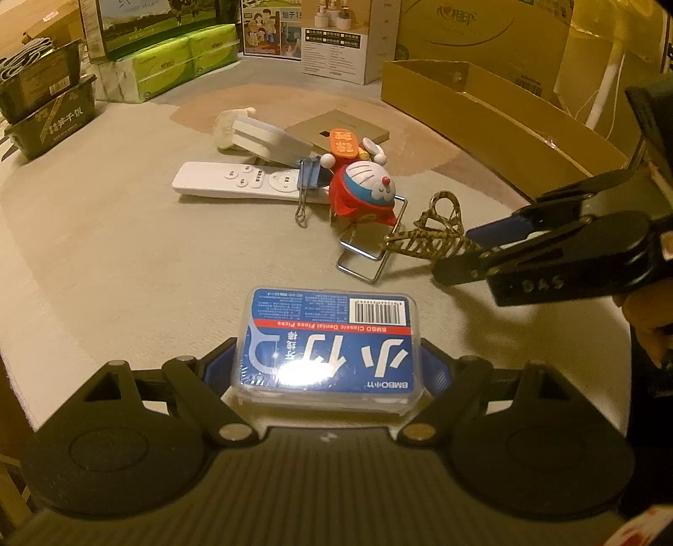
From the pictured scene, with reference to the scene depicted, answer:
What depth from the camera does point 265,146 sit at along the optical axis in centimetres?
24.7

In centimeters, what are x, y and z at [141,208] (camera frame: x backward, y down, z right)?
(-25.4, -5.4, -17.6)

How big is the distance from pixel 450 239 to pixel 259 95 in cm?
37.8

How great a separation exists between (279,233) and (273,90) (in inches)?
12.96

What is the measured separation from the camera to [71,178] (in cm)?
29.5

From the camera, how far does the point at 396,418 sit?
0.147 metres

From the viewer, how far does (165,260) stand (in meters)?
0.218

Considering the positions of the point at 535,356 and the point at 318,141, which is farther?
the point at 318,141

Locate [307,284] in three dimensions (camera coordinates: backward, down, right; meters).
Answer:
(-0.209, 0.013, -0.014)

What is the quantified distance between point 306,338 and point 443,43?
58.6 centimetres

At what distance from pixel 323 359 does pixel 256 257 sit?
0.117 meters

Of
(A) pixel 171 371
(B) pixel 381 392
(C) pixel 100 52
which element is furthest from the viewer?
(C) pixel 100 52

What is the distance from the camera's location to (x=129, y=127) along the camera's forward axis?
0.372 m

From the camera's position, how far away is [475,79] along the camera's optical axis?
1.494 feet

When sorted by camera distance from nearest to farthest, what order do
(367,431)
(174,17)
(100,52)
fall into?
(367,431) → (100,52) → (174,17)

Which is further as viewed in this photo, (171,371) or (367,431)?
(171,371)

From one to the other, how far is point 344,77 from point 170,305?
0.469 meters

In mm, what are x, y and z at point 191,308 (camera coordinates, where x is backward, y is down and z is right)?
(-193, 29, -90)

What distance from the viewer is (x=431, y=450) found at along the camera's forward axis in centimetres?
5.4

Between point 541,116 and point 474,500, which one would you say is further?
point 541,116

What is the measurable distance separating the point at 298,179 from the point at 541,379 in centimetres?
22.3

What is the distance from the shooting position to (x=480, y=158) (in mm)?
322

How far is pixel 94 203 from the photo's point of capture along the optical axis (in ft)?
0.855
